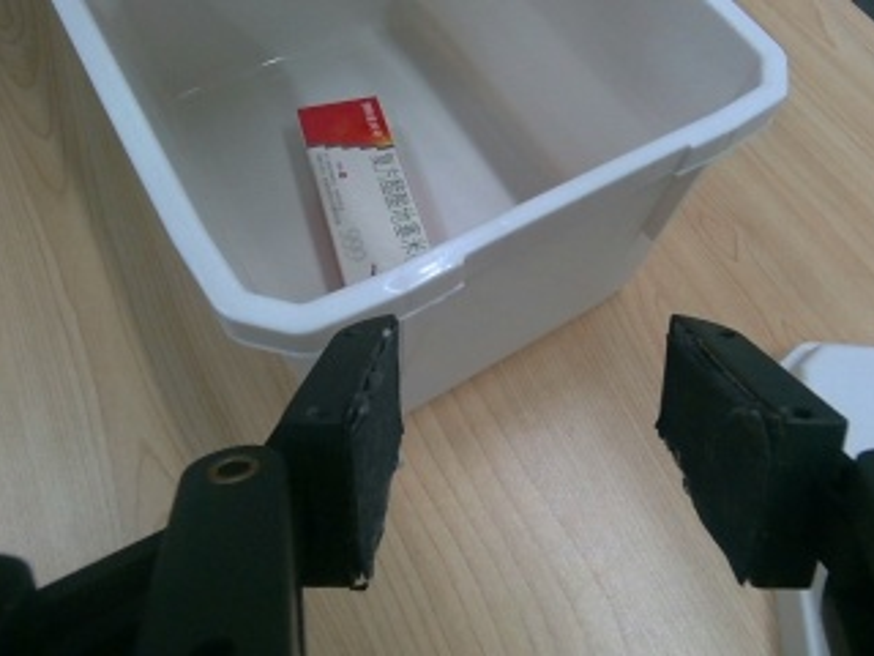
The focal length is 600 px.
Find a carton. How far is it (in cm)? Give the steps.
Location: (372, 184)
Endpoints: (320, 198), (401, 175)
Size in pixels = sqrt((401 - 320)**2 + (198 - 175)**2) = 84 px
Real size ~ 3.9 cm
Depth = focal length * real size / size in pixels = 600 * 3.9 / 84 = 27.9 cm
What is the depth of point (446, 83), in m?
0.34
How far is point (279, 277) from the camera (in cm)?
27.6
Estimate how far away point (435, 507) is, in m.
0.24
